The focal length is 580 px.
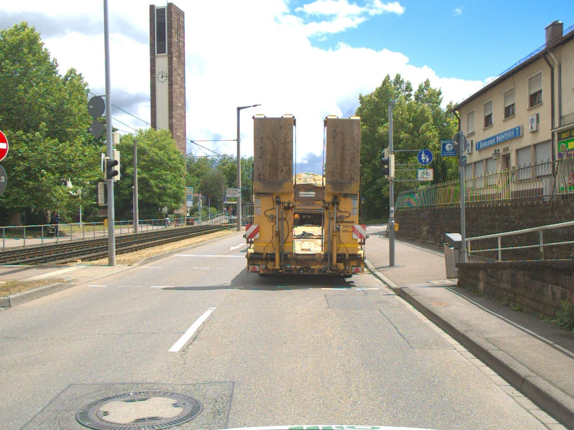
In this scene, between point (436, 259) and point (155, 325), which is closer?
point (155, 325)

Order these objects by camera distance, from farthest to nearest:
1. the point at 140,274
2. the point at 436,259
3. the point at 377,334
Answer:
the point at 436,259
the point at 140,274
the point at 377,334

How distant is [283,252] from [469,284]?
3.76 m

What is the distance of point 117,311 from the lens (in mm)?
9144

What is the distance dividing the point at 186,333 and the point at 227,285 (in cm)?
474

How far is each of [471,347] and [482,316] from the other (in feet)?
4.34

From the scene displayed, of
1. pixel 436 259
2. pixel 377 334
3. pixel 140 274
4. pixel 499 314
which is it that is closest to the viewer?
pixel 377 334

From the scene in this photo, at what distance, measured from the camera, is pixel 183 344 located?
6798 mm

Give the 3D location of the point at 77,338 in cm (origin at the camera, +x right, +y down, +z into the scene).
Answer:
(-258, 146, 722)

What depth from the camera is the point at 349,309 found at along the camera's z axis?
934cm

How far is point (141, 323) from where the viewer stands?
8.17 m

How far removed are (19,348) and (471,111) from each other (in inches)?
1298

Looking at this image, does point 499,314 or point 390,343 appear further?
point 499,314

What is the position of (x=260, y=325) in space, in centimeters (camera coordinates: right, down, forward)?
(-36, 147, 809)

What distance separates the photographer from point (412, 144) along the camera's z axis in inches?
2223

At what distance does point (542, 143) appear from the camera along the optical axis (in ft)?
84.5

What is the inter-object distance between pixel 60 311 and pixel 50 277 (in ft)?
15.2

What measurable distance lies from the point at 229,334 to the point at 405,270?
834cm

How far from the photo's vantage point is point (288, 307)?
9.47 metres

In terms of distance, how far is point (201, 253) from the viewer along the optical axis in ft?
71.6

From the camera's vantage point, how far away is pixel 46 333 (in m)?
7.54

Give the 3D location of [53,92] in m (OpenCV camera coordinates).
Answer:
(-15.31, -7.66, 38.51)
